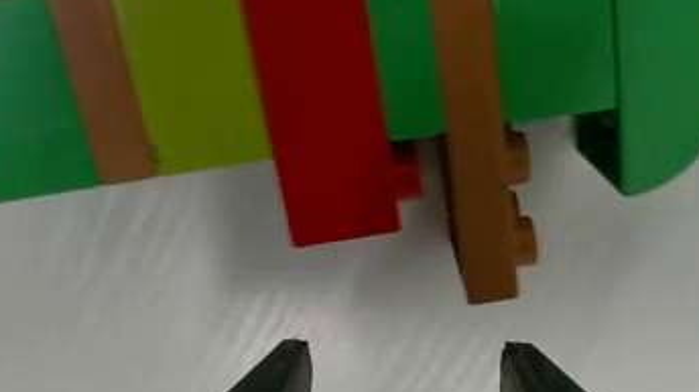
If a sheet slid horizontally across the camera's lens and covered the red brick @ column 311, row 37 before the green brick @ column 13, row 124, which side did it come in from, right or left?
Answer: right
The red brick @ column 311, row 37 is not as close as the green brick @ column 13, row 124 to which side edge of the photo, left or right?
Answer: left
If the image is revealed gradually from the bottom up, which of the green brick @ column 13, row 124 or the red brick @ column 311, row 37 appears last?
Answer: the red brick
